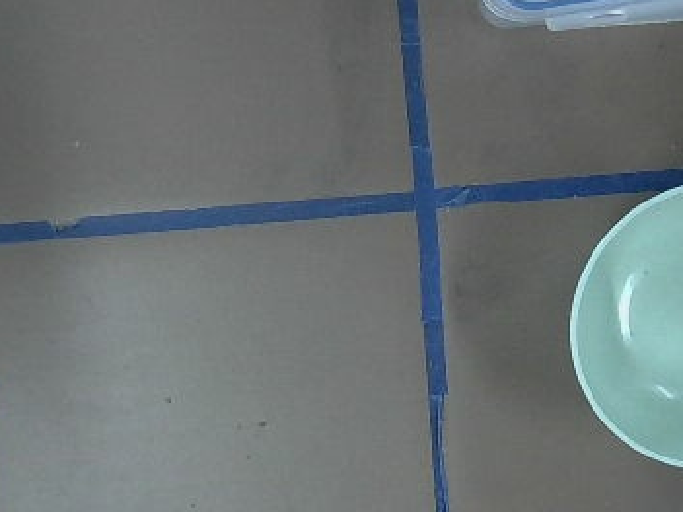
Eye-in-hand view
[INFO] real distance point column 39, row 121 to point column 251, row 458: 201mm
[INFO] real distance point column 536, row 466 to point column 257, row 145: 221mm
[INFO] real distance point column 489, row 71 to point column 567, row 154: 57mm
[INFO] point column 567, row 154 camera range: 457mm
[INFO] point column 489, row 71 range from camera: 456mm
